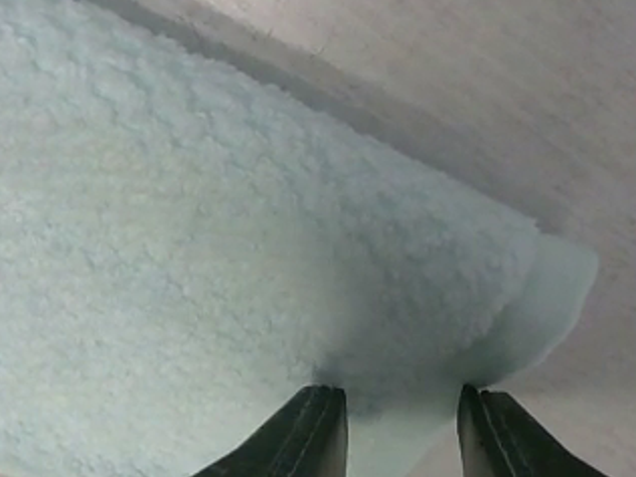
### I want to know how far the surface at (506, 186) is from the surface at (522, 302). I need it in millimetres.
23 mm

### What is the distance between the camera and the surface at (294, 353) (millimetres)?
149 mm

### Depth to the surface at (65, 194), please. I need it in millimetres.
135 mm

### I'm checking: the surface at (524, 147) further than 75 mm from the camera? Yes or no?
Yes

